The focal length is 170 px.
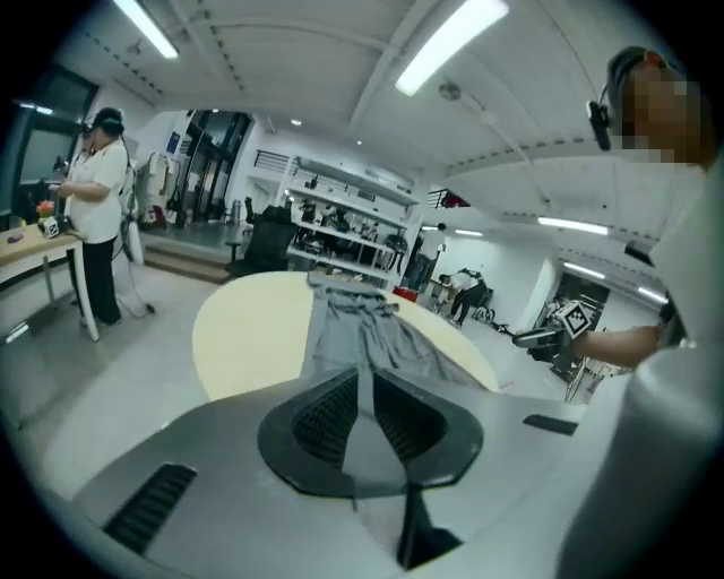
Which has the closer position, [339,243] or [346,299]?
[346,299]

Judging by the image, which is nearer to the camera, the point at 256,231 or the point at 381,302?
the point at 381,302

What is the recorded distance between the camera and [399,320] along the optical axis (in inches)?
25.53

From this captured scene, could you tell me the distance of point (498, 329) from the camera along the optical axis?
371.3 centimetres

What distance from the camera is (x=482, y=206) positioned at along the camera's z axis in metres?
3.076

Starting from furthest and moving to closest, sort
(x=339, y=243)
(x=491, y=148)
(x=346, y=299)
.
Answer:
1. (x=339, y=243)
2. (x=491, y=148)
3. (x=346, y=299)

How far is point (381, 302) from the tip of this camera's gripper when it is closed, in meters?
0.662

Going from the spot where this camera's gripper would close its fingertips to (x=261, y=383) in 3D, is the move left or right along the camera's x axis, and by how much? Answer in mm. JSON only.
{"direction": "left", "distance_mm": 196}

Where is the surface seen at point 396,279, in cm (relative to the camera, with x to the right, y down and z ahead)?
(46.2, -11.5, 259.5)

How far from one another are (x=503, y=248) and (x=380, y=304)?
5.223 metres

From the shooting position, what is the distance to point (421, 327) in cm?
68.3

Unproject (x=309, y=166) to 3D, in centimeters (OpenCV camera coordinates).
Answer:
(-79.0, -167.1, 200.3)

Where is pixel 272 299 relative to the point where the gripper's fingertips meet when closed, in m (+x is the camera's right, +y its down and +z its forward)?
(-0.323, -0.014, 0.414)

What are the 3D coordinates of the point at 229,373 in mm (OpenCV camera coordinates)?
(-249, 157, 240)

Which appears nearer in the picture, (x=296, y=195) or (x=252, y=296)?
(x=252, y=296)

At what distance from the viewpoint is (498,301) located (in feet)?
13.323

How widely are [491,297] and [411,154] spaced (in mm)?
4245

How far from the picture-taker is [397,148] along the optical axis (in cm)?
233.0

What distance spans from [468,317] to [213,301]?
4.966 m

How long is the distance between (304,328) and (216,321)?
228mm

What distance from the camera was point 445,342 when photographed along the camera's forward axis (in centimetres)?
61.4

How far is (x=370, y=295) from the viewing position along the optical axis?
2.581 feet

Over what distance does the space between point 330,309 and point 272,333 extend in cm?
23.3

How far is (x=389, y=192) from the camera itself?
2.277m

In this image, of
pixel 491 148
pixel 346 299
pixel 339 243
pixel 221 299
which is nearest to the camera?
pixel 221 299

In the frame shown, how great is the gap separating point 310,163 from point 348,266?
1.477 metres

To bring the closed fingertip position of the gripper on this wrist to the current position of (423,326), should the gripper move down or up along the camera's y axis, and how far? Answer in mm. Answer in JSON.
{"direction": "down", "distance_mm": 114}
